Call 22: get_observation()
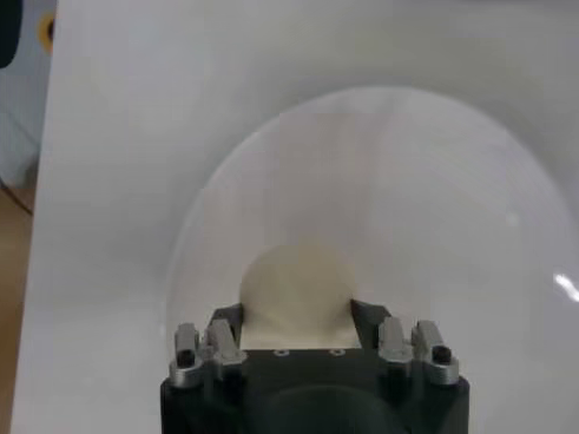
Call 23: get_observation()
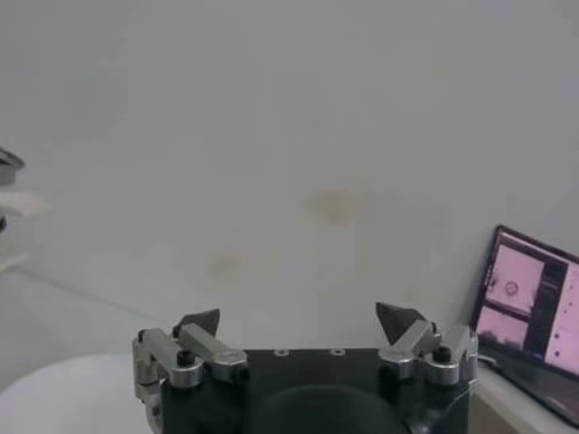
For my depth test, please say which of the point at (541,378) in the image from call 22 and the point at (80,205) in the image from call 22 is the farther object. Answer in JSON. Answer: {"result": "point at (541,378) in the image from call 22"}
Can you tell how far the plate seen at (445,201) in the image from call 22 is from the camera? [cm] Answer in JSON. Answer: {"result_cm": 28.6}
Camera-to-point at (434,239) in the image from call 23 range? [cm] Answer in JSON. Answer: {"result_cm": 75.1}
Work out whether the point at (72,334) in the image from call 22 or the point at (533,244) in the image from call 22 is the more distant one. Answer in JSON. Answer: {"result": "point at (533,244) in the image from call 22"}
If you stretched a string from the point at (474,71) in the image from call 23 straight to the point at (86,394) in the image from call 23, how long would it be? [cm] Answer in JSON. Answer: {"result_cm": 79.8}
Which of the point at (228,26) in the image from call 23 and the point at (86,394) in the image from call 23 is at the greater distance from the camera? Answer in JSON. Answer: {"result": "point at (228,26) in the image from call 23"}
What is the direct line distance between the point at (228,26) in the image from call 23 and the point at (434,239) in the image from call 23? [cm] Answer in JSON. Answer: {"result_cm": 54.0}
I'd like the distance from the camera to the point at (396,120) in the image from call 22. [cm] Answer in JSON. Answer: {"result_cm": 26.8}
